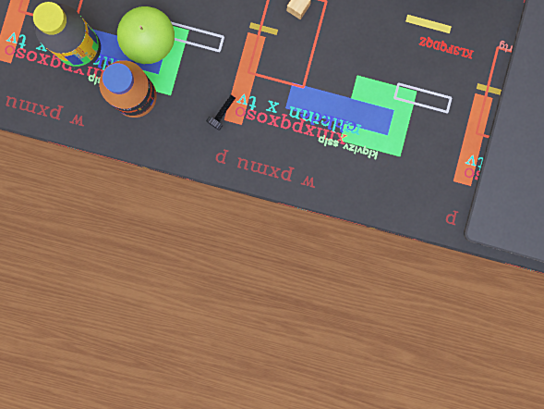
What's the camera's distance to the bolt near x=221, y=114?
96.3 centimetres
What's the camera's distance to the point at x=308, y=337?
172.0 centimetres
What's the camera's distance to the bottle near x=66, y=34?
86.7 centimetres
